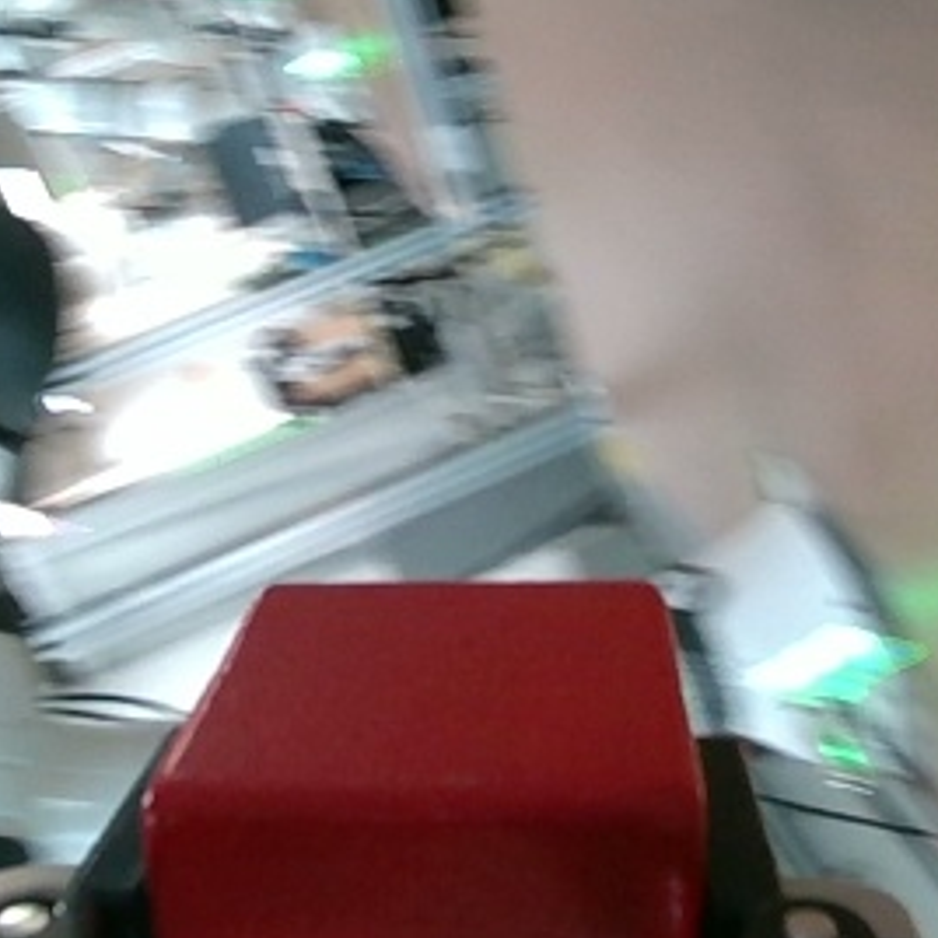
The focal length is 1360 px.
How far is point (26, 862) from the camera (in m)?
0.66
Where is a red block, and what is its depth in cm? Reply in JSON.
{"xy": [428, 796], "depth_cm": 11.6}
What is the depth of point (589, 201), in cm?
130.6
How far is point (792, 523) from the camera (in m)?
1.01
